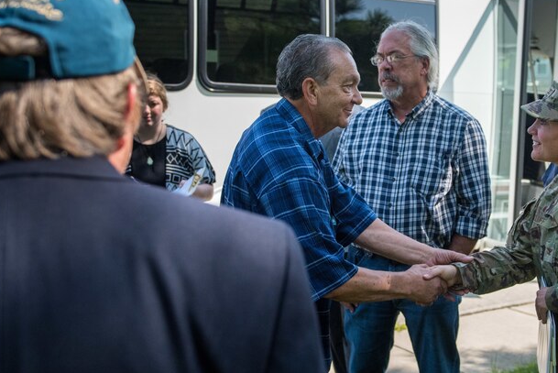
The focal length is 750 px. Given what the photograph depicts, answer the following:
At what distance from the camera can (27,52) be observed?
1163 millimetres

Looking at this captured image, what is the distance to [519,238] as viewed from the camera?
10.6 ft

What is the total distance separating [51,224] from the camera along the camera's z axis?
1.12 m

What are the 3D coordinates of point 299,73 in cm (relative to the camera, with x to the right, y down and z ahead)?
(8, -45, 298)

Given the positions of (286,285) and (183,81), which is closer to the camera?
(286,285)

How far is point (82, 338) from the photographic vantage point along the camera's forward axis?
1118 mm

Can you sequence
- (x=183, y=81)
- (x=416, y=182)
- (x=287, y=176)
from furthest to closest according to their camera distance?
(x=183, y=81) → (x=416, y=182) → (x=287, y=176)

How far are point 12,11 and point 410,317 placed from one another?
298cm

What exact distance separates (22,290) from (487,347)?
17.4ft

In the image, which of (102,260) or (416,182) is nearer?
(102,260)

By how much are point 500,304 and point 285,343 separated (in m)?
6.17

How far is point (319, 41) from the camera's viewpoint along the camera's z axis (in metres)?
3.01

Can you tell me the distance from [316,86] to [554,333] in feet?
4.29

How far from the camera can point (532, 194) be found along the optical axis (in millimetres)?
8252

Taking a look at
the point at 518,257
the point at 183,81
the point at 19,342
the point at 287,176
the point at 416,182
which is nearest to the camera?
the point at 19,342

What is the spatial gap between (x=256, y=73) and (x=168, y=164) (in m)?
2.58

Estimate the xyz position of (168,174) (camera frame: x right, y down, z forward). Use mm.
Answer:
(-625, -70, 4326)

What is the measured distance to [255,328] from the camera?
118 cm

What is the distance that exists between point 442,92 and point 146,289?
692 centimetres

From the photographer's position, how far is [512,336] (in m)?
6.11

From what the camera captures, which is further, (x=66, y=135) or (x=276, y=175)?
(x=276, y=175)

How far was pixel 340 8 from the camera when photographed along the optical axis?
7.06 m

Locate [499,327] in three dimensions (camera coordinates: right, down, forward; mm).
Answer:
(1883, 1204, 6339)
